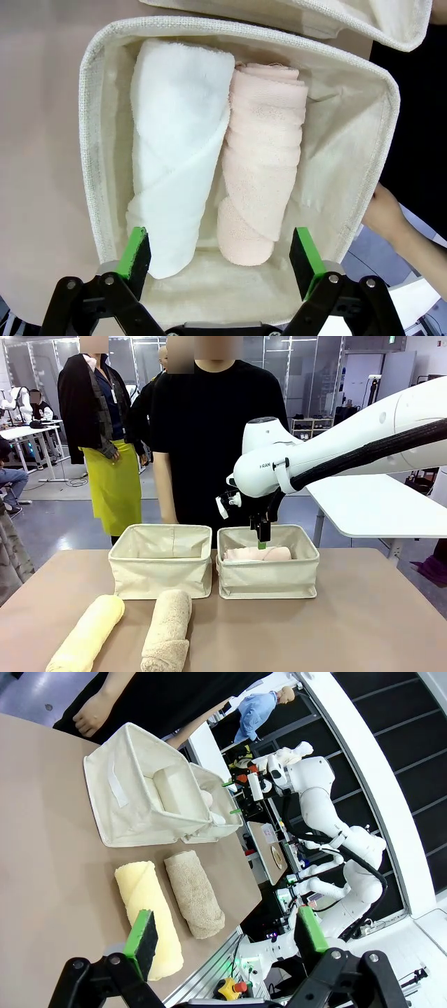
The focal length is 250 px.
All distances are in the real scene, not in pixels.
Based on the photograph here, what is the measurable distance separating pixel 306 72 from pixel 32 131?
297mm

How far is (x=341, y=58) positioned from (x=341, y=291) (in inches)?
5.39

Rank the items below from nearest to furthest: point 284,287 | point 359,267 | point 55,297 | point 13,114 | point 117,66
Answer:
point 55,297 → point 117,66 → point 13,114 → point 284,287 → point 359,267

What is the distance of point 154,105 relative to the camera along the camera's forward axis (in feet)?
0.53

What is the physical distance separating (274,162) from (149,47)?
0.436ft

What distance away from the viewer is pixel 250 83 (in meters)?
0.18

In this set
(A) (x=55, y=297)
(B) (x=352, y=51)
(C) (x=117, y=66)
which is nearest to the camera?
(A) (x=55, y=297)

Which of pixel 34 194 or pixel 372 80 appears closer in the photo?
pixel 372 80

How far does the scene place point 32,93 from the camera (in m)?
0.21

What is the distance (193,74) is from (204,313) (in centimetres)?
24.4

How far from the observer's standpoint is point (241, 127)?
0.20 metres

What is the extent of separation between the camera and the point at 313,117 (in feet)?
0.83

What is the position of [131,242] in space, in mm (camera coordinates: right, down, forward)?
(-47, 35, 120)

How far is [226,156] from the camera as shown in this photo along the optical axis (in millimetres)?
226

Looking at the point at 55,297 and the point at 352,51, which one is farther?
the point at 352,51

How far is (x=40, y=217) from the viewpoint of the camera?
0.27 m

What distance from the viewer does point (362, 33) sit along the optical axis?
131 mm

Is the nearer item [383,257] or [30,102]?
[30,102]

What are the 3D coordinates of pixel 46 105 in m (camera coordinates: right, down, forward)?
(-0.189, -0.071, 0.219)

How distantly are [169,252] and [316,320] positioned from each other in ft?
0.62

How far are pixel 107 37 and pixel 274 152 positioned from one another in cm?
15.0

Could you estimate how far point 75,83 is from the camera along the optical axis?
21.7 centimetres

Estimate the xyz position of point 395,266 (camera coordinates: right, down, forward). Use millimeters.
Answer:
(1451, 787, 1707)
